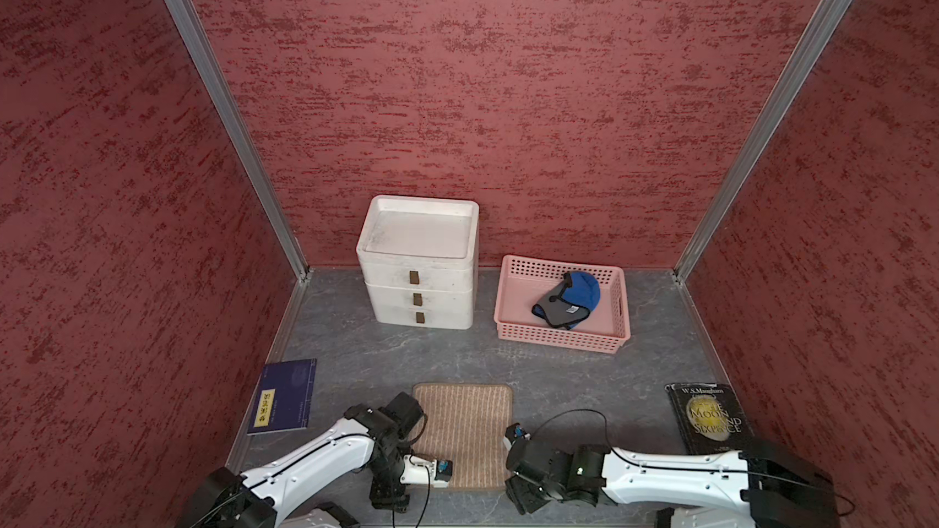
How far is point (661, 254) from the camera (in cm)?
122.6
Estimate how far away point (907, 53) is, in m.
0.62
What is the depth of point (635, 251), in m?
1.23
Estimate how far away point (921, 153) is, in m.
0.60
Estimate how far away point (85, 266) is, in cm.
57.4
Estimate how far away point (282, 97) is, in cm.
87.6
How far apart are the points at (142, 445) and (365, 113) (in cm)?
77.4
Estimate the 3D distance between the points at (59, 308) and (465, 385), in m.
0.73
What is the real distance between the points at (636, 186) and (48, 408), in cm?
120.0
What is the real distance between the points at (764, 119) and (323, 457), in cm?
110.2
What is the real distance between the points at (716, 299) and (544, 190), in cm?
56.7
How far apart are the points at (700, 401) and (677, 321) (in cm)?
25.8
